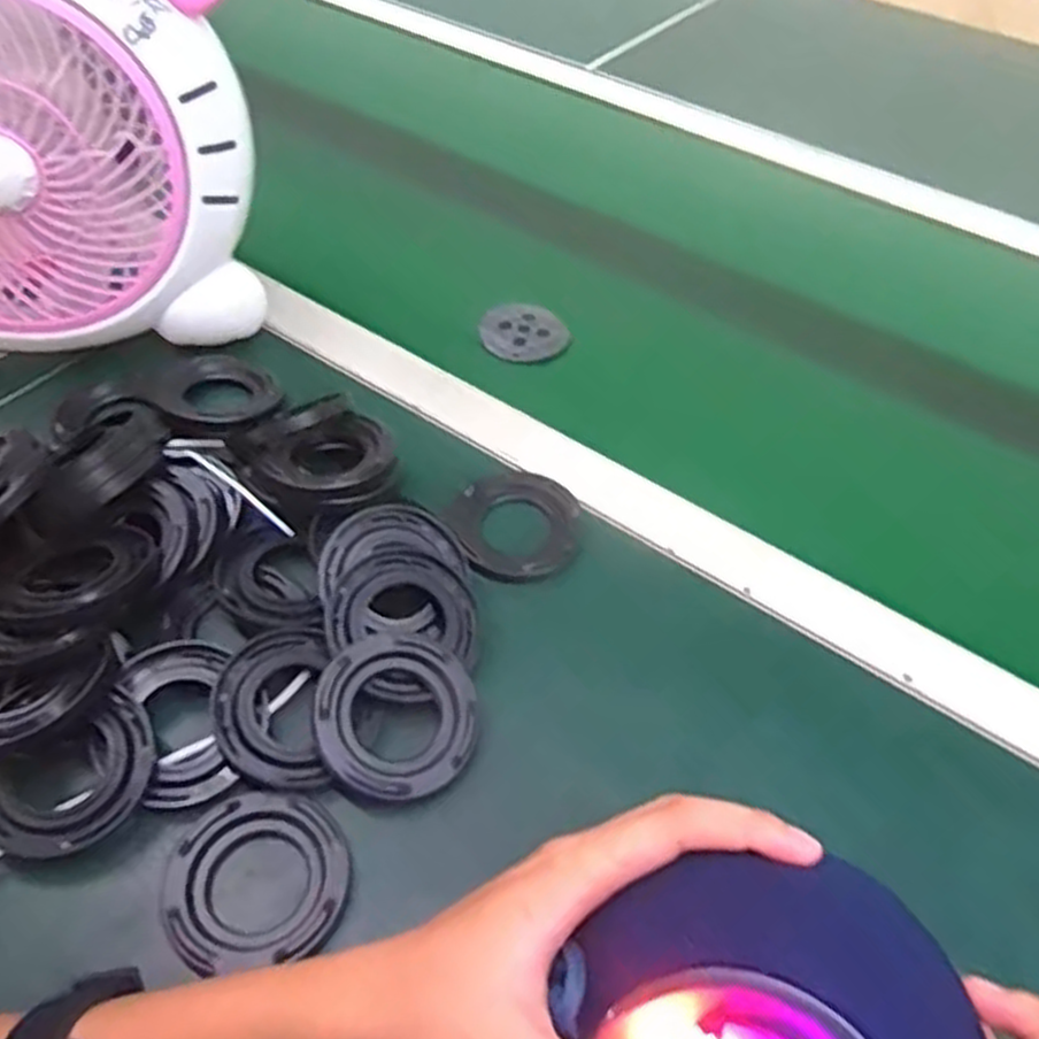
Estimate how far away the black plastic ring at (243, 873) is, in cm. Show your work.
Endpoints: (160, 883), (352, 883)
Real size ≈ 8.0 cm
Size in the image = 352 - 160 = 192 px
Focal length ≈ 900 px
Distance = focal length · real size / size in the image = 900 · 8.0 / 192 = 37.5 cm
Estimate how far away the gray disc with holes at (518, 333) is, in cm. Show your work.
Endpoints: (477, 331), (571, 336)
Real size ≈ 6.6 cm
Size in the image = √((571 - 477)² + (336 - 331)²) = 94 px
Distance = focal length · real size / size in the image = 900 · 6.6 / 94 = 63.2 cm
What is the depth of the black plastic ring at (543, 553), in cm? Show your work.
Endpoints: (442, 512), (581, 512)
Real size ≈ 7.7 cm
Size in the image = 581 - 442 = 139 px
Distance = focal length · real size / size in the image = 900 · 7.7 / 139 = 49.9 cm
